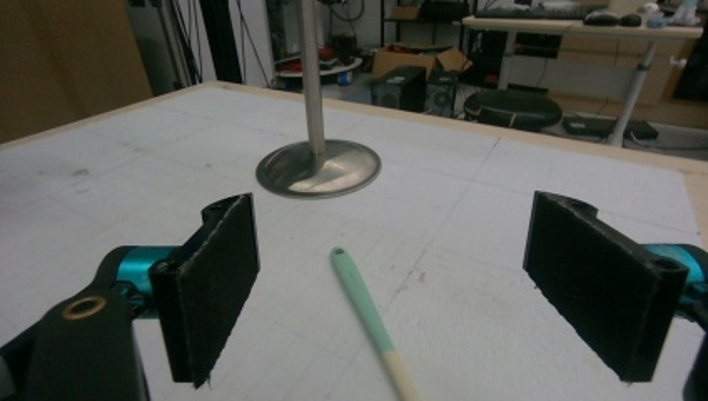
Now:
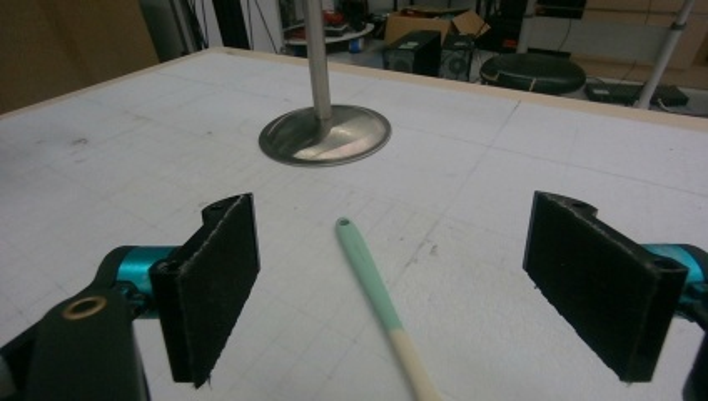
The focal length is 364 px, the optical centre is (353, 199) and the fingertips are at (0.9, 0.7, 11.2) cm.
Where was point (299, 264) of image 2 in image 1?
[297, 291]
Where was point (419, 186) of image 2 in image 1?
[408, 217]
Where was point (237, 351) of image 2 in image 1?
[240, 374]
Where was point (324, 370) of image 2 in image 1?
[323, 390]
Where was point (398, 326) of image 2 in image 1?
[391, 348]
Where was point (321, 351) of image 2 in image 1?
[319, 373]
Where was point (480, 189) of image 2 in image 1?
[464, 220]
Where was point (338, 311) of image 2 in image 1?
[334, 335]
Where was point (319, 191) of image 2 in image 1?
[314, 222]
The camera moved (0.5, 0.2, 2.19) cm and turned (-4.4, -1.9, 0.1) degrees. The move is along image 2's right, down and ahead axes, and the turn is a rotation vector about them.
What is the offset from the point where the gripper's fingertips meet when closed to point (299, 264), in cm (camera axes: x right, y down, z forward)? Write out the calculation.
In image 1: (297, 291)
Lens distortion: small
With the camera's turn undone = (297, 291) rotated by (4.4, 1.9, -0.1) degrees = (310, 262)
Disparity in x = 310 − 299 = 11 px
Pixels from centre = 310 − 353 = -43 px
Depth = (focal length × move right − pixels from centre × move ahead) / disparity = (364 × 0.5 − (-43) × 2.19) / 11 = (182 − (-94.17)) / 11 = 276.17 / 11 = 25.1 cm
Right of the camera = (x − centre x) × depth / focal length = (299 − 353) × 25.1 / 364 = -3.7 cm
Down from the camera = (y − centre y) × depth / focal length = (264 − 199) × 25.1 / 364 = 4.5 cm
Offset = (right, down, depth) − fingertips = (-3.7, 4.5, 25.1) − (0.9, 0.7, 11.2) = (-4.6, 3.8, 13.9) cm
Between the fingers? no
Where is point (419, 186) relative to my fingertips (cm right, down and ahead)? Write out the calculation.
In image 1: (408, 217)
Lens distortion: small
With the camera's turn undone = (408, 217) rotated by (4.4, 1.9, -0.1) degrees = (420, 189)
Disparity in y = 189 − 186 = 3 px, too small to triangulate
Estimated depth ≈ 32.0 cm
Right of the camera = (x − centre x) × depth / focal length = (419 − 353) × 32.0 / 364 = 5.8 cm
Down from the camera = (y − centre y) × depth / focal length = (186 − 199) × 32.0 / 364 = -1.1 cm
Offset = (right, down, depth) − fingertips = (5.8, -1.1, 32.0) − (0.9, 0.7, 11.2) = (4.9, -1.8, 20.8) cm
Between the fingers? no
